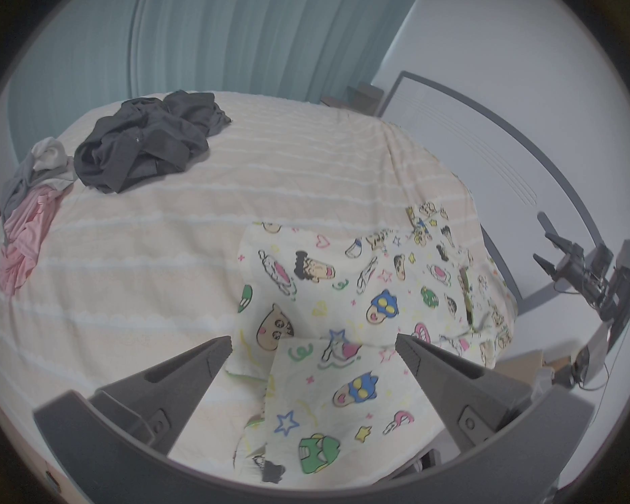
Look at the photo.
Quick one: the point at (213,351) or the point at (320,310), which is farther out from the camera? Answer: point at (320,310)
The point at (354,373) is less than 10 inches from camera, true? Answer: yes
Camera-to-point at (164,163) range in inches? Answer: 9.2
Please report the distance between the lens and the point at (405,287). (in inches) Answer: 10.6
